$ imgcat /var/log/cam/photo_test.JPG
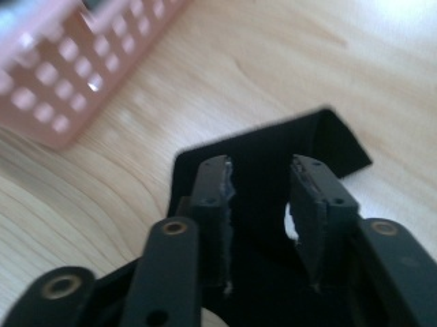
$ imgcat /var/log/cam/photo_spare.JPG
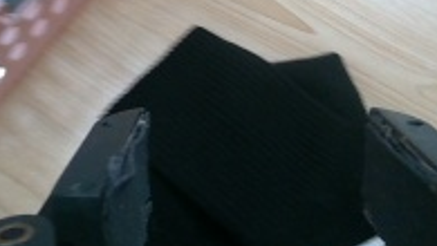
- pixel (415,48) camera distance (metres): 0.269
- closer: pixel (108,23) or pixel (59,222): pixel (59,222)
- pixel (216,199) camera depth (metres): 0.227
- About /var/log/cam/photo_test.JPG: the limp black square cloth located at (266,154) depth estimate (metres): 0.178
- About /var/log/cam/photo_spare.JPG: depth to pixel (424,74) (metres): 0.264
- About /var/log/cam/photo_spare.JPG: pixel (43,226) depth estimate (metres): 0.070
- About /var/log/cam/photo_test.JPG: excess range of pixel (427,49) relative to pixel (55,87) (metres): 0.043
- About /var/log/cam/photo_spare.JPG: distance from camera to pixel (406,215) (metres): 0.084
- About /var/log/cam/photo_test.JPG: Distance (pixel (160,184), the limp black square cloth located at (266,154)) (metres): 0.066
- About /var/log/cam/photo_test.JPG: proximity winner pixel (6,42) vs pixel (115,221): pixel (6,42)
